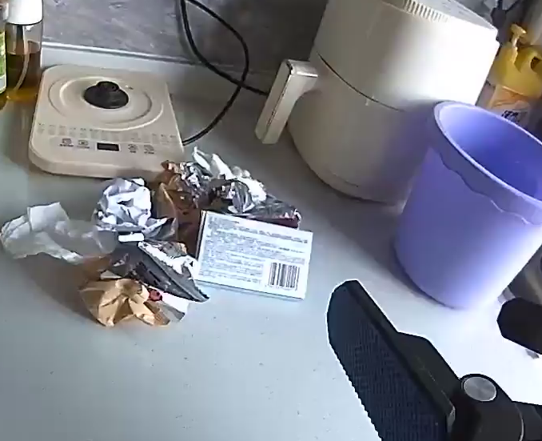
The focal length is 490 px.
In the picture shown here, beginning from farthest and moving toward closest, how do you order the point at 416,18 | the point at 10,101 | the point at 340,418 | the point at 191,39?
the point at 191,39, the point at 10,101, the point at 416,18, the point at 340,418

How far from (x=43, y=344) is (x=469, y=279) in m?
0.414

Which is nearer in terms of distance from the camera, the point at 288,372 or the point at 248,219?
the point at 288,372

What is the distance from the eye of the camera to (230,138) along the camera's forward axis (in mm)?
648

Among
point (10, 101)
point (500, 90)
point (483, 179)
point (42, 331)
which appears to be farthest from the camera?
point (500, 90)

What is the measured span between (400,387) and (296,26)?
2.230 feet

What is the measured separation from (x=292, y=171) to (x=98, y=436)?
0.419m

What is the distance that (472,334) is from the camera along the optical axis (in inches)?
20.13

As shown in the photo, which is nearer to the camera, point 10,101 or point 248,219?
point 248,219

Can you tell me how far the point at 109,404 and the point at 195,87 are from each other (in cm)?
49.3

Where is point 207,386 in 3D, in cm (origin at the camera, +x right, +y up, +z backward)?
(-4.3, -13.0, -36.7)

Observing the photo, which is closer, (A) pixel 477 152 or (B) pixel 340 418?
(B) pixel 340 418

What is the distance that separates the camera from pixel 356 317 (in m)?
0.111

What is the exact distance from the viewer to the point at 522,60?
2.562ft

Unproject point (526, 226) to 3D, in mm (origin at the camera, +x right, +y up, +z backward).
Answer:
(248, -14, -427)

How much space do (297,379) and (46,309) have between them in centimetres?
21.5

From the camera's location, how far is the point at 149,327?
15.32 inches

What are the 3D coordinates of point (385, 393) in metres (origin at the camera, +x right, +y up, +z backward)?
(0.026, -0.036, -0.097)

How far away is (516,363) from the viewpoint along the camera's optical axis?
1.639 feet

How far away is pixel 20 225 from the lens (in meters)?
0.395

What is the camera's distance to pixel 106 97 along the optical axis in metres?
0.564

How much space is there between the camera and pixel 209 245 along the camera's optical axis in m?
0.433

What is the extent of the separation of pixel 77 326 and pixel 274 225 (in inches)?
7.80
